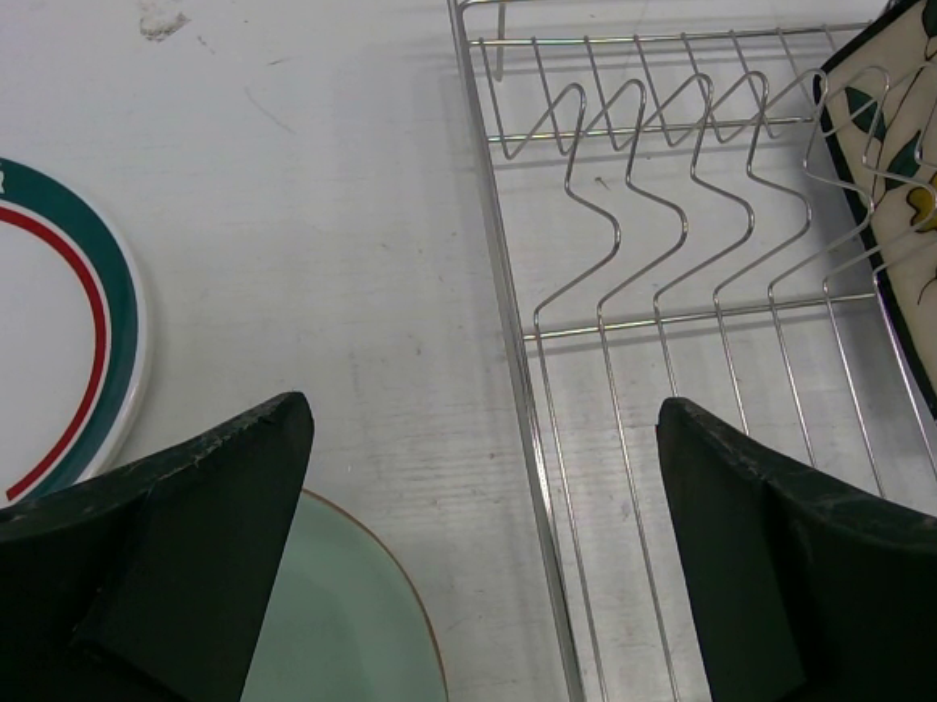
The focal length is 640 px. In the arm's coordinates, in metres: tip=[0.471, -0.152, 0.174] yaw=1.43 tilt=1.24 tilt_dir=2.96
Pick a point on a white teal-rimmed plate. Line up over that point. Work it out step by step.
White teal-rimmed plate: pixel (73, 309)
Spot straight below the gripper: (450, 489)
Offset right in the image ≈ -0.178 m
Offset up in the image ≈ 0.076 m
Image right, in the arm's axes = (cos(yaw), sin(yaw)) = (cos(1.43), sin(1.43)) = (0.140, 0.990)
Image up, in the arm's axes = (-sin(yaw), cos(yaw)) = (-0.990, 0.140)
Move = offset right × image right + offset up × image up = -0.178 × (0.140, 0.990) + 0.076 × (-0.990, 0.140) = (-0.100, -0.166) m
Target = tip + move = (0.471, -0.152) + (-0.100, -0.166) = (0.371, -0.318) m
Distance to move = √((-0.100)² + (-0.166)²) = 0.194 m
Lined up before moving (within 0.02 m)? 0.194 ≥ 0.02, so no
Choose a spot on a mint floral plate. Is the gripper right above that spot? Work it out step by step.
Mint floral plate: pixel (926, 121)
Spot straight below the gripper: (450, 489)
Offset right in the image ≈ 0.222 m
Offset up in the image ≈ 0.171 m
Image right, in the arm's axes = (cos(yaw), sin(yaw)) = (cos(1.43), sin(1.43)) = (0.140, 0.990)
Image up, in the arm's axes = (-sin(yaw), cos(yaw)) = (-0.990, 0.140)
Move = offset right × image right + offset up × image up = 0.222 × (0.140, 0.990) + 0.171 × (-0.990, 0.140) = (-0.138, 0.244) m
Target = tip + move = (0.471, -0.152) + (-0.138, 0.244) = (0.333, 0.092) m
Distance to move = √((-0.138)² + 0.244²) = 0.280 m
Lined up (within 0.02 m)? 0.280 ≥ 0.02, so no
